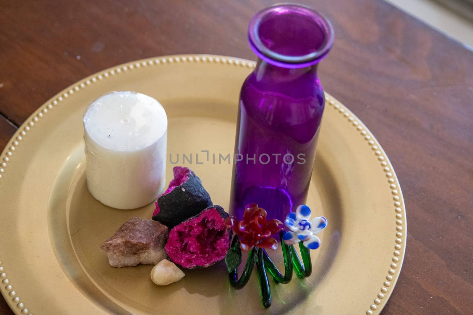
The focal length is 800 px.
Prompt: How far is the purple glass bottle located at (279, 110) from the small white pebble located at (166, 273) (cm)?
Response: 16.5cm

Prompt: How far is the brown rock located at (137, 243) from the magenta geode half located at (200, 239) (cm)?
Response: 5.1cm

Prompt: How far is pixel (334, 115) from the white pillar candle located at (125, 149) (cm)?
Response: 22.4cm

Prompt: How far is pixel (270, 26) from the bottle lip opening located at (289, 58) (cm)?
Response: 4.4cm

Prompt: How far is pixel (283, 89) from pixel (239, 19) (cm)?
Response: 31.2cm

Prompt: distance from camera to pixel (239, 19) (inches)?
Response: 34.7in

